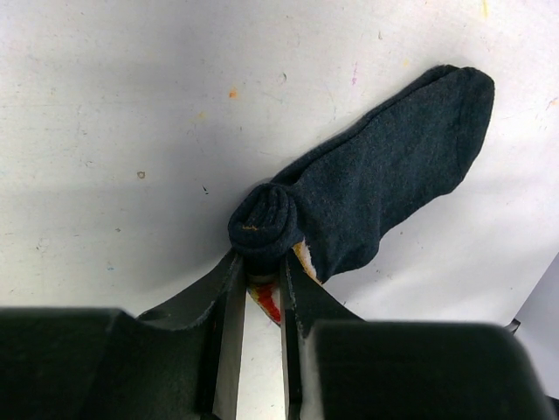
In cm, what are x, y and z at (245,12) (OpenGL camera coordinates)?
(-1.1, 6.6, -11.2)

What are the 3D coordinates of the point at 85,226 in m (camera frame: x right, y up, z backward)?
(-0.067, -0.005, -0.118)

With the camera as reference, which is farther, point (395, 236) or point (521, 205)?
point (521, 205)

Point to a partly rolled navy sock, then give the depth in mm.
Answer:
(393,166), 181 mm

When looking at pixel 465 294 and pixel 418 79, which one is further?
pixel 465 294

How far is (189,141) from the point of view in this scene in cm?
12.3

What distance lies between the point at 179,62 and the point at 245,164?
0.153 ft

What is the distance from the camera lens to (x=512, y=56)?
0.663 ft

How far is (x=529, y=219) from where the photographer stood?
14.30 inches

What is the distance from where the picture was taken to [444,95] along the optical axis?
0.17m

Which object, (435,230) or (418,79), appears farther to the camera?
(435,230)

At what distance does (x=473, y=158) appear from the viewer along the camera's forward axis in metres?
0.21

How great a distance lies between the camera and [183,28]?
105 millimetres

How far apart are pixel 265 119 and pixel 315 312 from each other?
0.08 m

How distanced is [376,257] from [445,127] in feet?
0.30

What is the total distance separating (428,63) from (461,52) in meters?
0.03

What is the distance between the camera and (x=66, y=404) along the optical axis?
1.14 inches

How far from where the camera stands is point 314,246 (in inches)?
6.44
